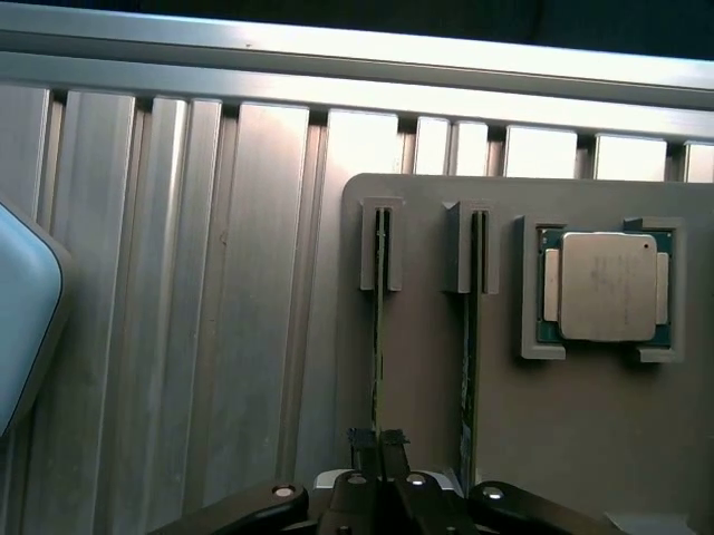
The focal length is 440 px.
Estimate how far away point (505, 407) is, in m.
0.185
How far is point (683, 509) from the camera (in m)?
0.185
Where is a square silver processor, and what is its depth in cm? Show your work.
Pixel: (608, 268)
Opposite edges: (607, 341), (609, 233)
Apparent span = √((609 - 607)² + (341 - 233)²) = 108 px
True span ≈ 4.3 cm
Depth = focal length · true span / apparent span = 440 · 4.3 / 108 = 17.5 cm
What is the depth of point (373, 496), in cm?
9.2
